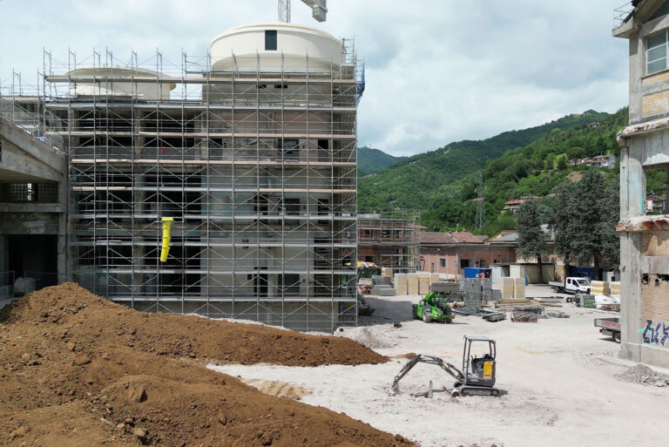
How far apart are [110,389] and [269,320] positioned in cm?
1615

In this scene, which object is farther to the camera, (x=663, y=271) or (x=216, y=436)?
(x=663, y=271)

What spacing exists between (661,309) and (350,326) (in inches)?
562

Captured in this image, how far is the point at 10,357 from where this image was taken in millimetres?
12836

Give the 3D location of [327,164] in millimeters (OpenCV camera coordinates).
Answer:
(-382, -3058, 26375)

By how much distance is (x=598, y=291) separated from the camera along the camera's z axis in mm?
39125

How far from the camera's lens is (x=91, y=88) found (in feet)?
102

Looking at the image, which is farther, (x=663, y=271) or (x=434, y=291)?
(x=434, y=291)

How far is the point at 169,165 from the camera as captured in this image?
90.2ft

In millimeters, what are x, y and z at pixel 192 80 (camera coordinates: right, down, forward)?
(-7619, -7642, 27328)

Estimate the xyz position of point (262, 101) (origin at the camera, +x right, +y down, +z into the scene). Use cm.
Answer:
(-389, -660, 2766)

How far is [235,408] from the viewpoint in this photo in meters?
10.7

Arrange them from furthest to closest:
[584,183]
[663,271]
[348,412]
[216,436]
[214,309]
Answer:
[584,183]
[214,309]
[663,271]
[348,412]
[216,436]

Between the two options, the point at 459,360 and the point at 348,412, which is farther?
the point at 459,360

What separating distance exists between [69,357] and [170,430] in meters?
5.52

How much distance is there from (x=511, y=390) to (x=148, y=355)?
11.1 meters

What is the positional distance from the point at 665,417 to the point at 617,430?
2.21 m

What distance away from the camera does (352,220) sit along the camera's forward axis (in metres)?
26.7

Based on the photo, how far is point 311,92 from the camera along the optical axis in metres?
28.5

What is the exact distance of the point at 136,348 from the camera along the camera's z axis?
709 inches

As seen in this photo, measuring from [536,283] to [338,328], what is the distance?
34736 millimetres

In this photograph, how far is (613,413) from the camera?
47.1 feet

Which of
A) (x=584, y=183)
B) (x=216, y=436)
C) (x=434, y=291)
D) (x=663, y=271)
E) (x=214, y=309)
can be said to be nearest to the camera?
(x=216, y=436)
